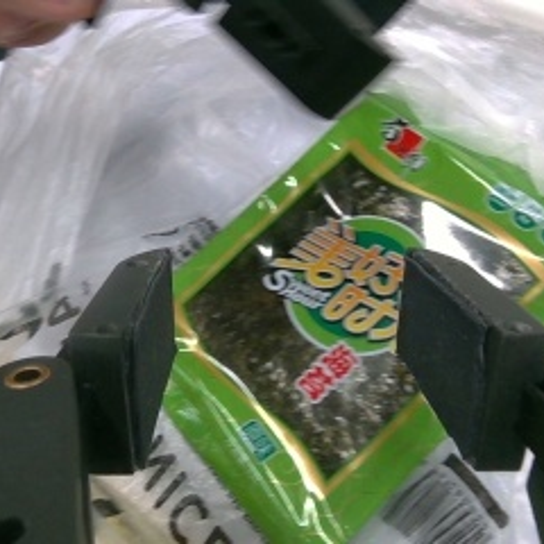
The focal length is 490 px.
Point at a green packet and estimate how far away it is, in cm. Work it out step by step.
Location: (298, 411)
Edge pixels: (204, 459), (520, 170)
Size in the image = √((520 − 204)² + (459 − 170)²) = 428 px
Actual size ≈ 14.5 cm
Depth = focal length × actual size ÷ size in the image = 490 × 14.5 ÷ 428 = 16.6 cm
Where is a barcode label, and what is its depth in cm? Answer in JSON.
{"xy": [438, 513], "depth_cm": 13.9}
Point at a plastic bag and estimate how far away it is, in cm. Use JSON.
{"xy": [146, 130], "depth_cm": 25.5}
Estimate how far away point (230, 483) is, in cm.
15.7
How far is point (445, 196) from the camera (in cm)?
16.7
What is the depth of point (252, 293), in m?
0.178
